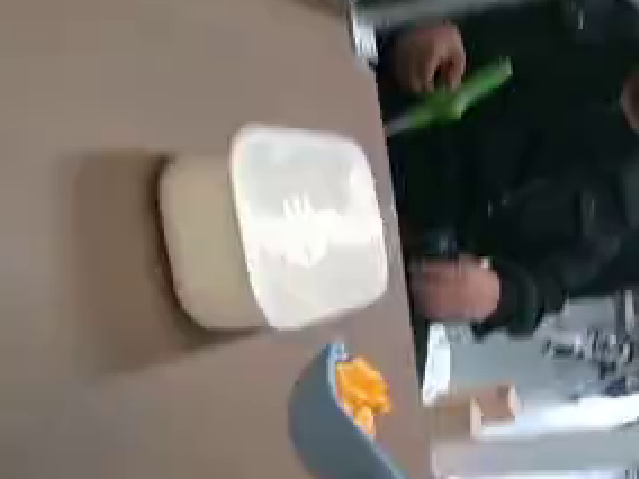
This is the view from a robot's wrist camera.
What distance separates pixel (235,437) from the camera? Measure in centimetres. 56.9 cm.
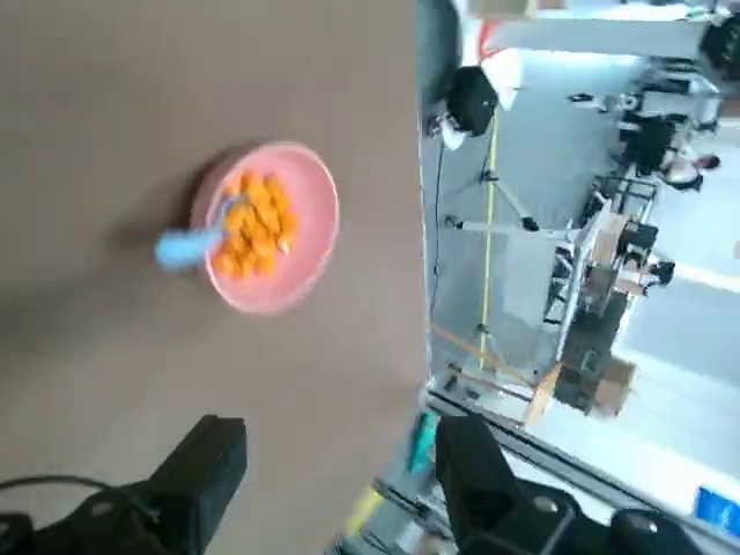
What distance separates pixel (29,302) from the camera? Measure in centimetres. 27.6 cm.
